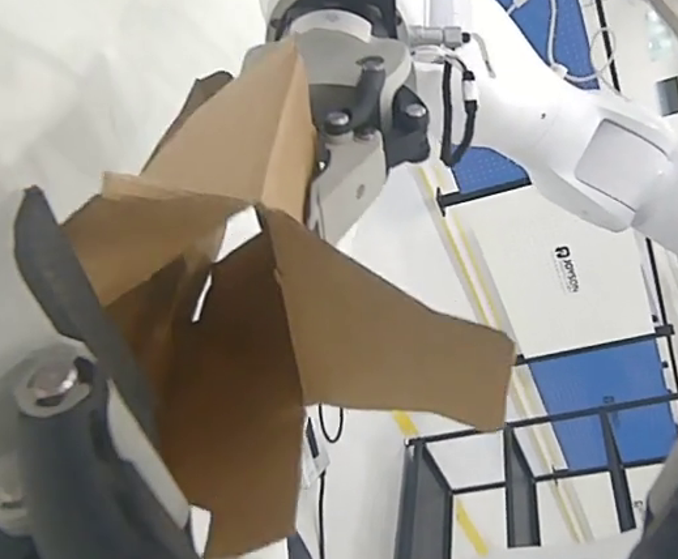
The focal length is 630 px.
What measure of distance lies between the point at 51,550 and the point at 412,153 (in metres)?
0.194

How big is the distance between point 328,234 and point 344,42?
0.104m

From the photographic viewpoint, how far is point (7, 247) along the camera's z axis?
0.093 metres

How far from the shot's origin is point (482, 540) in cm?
284.0

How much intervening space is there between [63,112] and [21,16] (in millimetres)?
54

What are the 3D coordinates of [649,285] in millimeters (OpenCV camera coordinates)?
(1801, 47, 3466)

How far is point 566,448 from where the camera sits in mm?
3619

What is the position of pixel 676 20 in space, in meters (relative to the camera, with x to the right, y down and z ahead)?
(3.344, -2.565, 5.607)

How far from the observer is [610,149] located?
1.562 ft

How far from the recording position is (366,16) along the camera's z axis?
0.952 feet

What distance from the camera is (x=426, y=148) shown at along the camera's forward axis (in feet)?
0.793

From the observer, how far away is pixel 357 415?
2.132 m

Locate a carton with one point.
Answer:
(234, 342)

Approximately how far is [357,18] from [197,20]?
275 millimetres

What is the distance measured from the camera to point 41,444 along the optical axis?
0.246ft
